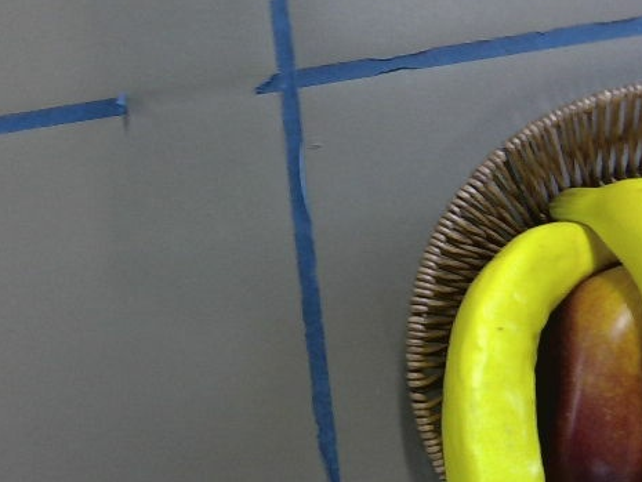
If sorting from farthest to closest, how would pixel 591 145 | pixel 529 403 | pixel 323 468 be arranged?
pixel 323 468
pixel 591 145
pixel 529 403

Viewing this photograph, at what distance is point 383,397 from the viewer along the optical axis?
1.064ft

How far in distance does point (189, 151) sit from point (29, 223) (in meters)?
0.097

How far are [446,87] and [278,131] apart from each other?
9.1cm

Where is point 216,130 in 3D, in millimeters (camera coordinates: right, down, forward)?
(-56, -59, 343)

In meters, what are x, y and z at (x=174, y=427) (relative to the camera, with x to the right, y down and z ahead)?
(-0.077, 0.098, 0.335)

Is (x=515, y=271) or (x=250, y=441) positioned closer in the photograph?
(x=515, y=271)

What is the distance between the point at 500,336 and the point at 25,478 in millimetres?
260

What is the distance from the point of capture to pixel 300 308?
332 millimetres

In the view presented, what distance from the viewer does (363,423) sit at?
324 mm

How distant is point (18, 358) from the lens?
0.346m

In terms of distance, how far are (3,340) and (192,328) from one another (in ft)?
0.345

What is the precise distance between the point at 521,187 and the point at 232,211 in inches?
5.77

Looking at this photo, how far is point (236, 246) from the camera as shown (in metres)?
0.337

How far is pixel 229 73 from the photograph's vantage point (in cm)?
34.4

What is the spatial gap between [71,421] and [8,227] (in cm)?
11.1

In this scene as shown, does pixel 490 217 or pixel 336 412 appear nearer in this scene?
pixel 490 217

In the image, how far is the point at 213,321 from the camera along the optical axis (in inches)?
13.24

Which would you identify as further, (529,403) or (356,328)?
(356,328)

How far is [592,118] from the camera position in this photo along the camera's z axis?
0.282m

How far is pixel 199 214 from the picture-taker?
341 mm

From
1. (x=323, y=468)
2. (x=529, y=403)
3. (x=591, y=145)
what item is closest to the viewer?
(x=529, y=403)

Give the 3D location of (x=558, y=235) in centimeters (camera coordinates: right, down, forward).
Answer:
(10.5, -0.2, 28.2)
